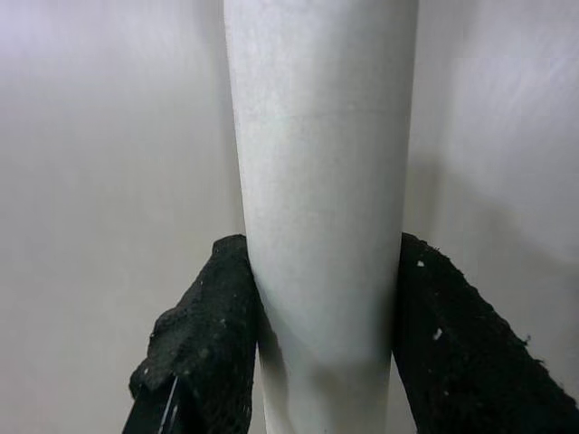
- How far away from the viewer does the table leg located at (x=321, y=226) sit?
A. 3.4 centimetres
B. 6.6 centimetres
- B
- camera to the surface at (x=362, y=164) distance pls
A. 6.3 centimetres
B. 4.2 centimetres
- A
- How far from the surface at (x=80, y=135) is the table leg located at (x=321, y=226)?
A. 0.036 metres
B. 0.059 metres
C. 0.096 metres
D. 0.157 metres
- D
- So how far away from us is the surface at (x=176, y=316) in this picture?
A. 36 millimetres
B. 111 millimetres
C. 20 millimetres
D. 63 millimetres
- D
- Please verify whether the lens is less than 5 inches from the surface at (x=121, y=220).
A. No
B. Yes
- A
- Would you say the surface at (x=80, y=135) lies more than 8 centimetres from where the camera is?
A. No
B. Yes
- B
